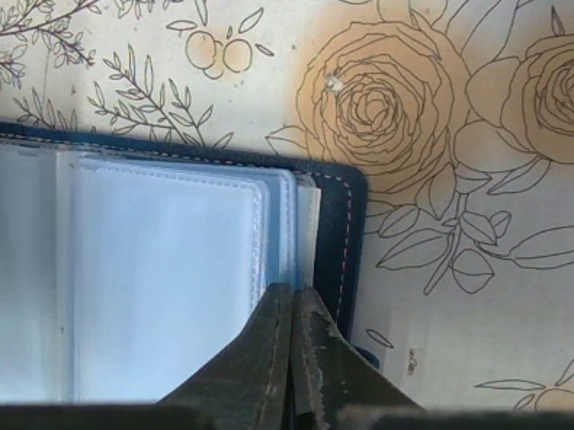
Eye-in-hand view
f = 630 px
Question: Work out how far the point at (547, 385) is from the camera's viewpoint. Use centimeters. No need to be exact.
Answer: 13

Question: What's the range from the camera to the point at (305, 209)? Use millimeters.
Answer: 148

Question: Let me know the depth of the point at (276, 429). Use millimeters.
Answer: 70

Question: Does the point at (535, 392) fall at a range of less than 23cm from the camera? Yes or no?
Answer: yes

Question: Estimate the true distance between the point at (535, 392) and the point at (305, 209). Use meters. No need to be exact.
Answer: 0.07

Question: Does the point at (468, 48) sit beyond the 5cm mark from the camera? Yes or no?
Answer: yes

